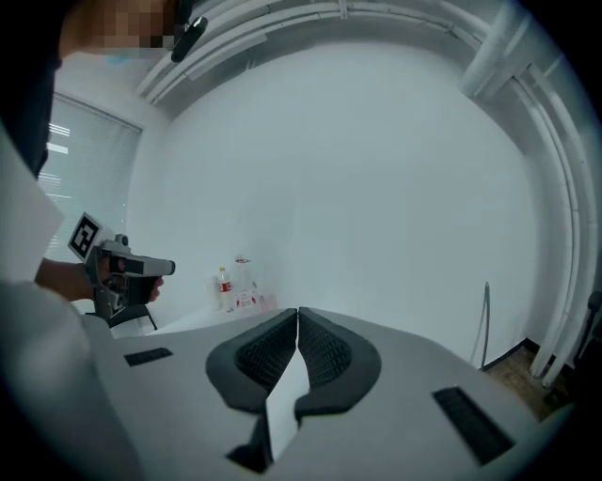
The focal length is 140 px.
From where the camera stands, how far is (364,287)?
0.56 m

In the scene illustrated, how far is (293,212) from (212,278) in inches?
23.37

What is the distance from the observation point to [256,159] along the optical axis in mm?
699

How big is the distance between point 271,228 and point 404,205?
61.2cm

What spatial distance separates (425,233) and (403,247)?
12.5 cm

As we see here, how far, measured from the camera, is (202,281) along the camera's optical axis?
0.77 metres

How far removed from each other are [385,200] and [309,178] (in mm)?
347

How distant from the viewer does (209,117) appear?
0.84 meters

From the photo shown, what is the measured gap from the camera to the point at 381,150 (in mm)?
541

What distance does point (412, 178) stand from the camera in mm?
508

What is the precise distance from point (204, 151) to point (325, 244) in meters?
1.06

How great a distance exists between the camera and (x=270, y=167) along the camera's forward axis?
26.58 inches

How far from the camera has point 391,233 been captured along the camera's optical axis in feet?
1.76

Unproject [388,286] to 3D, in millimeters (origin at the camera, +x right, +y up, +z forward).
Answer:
(375, -209, 537)

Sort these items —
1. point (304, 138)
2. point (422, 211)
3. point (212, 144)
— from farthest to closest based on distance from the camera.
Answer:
point (212, 144) > point (304, 138) > point (422, 211)

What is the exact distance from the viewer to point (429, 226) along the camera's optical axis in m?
0.49

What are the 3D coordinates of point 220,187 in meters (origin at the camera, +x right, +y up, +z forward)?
(-0.483, 0.303, 0.762)

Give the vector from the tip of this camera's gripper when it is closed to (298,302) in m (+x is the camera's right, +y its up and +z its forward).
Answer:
(-0.003, -0.256, 0.527)

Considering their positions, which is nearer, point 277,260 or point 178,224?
point 277,260

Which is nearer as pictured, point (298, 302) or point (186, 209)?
point (298, 302)

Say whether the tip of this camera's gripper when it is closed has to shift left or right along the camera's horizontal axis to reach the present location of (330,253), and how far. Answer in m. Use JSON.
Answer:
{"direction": "right", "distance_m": 0.135}

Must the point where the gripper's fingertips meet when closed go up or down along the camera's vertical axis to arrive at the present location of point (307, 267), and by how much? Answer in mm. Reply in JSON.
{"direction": "down", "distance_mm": 80}

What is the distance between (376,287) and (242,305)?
0.60 meters

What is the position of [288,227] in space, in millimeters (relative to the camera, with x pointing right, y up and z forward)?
(-57, 45, 647)

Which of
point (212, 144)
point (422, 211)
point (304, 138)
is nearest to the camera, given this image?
point (422, 211)

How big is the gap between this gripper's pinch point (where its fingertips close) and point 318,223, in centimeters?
52.6

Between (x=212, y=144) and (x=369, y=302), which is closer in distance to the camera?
(x=369, y=302)
